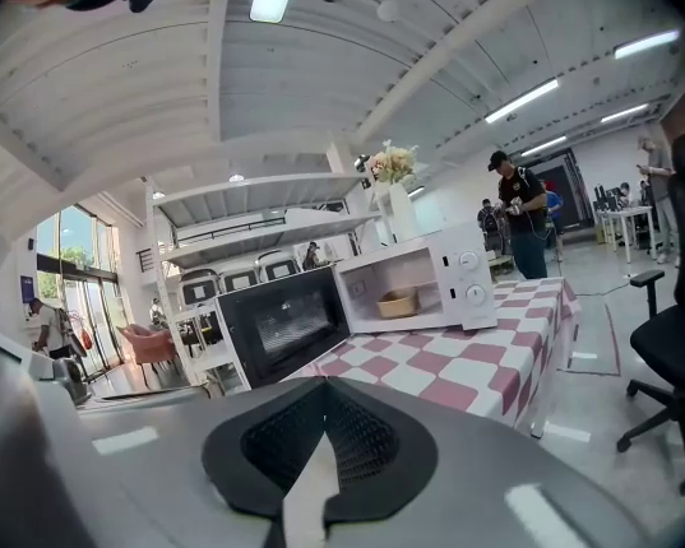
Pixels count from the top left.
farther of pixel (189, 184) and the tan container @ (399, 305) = pixel (189, 184)
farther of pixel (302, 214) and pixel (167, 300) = pixel (302, 214)
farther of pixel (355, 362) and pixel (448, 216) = pixel (448, 216)
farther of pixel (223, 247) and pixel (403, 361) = pixel (223, 247)
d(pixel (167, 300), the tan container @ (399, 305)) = 134 cm
